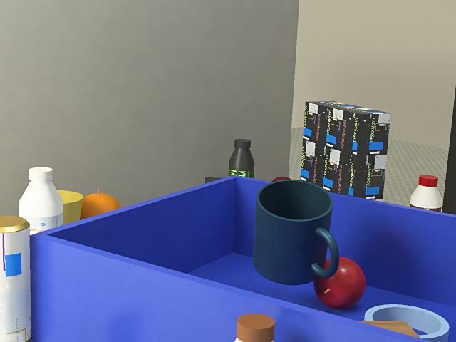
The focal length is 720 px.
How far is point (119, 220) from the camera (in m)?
0.853
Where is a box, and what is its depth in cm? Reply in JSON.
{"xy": [345, 149], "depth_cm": 118.1}
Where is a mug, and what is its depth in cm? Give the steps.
Pixel: (293, 239)
Edges: (296, 179), (296, 284)
Size in the image = 284 − 179 = 105 px
Physical size ≈ 12.7 cm
Depth = focal length × physical size ÷ size in the image = 720 × 12.7 ÷ 105 = 87.1 cm
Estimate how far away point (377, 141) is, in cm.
116.7
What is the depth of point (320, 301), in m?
0.916
